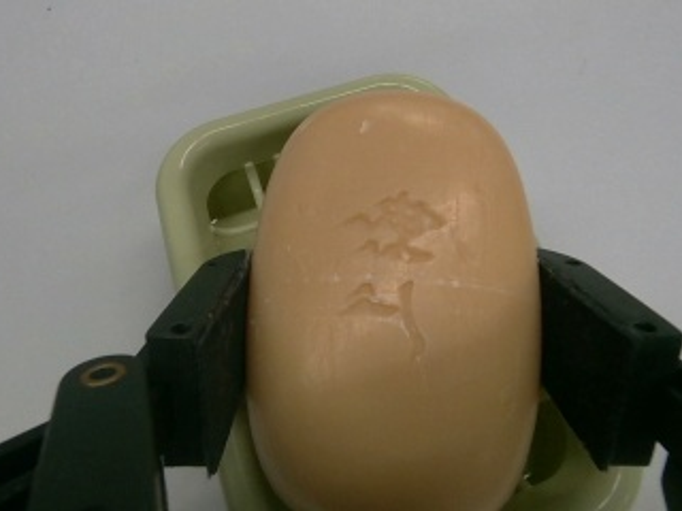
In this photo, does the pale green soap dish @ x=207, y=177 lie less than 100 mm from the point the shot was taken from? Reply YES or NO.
NO
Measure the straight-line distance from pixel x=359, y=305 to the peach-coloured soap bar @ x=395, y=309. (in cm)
0.6 cm
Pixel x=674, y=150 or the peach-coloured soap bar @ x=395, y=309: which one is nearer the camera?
the peach-coloured soap bar @ x=395, y=309
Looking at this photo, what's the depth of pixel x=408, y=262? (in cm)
7.6 cm
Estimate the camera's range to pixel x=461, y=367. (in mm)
73 mm
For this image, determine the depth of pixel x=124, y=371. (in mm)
64 mm
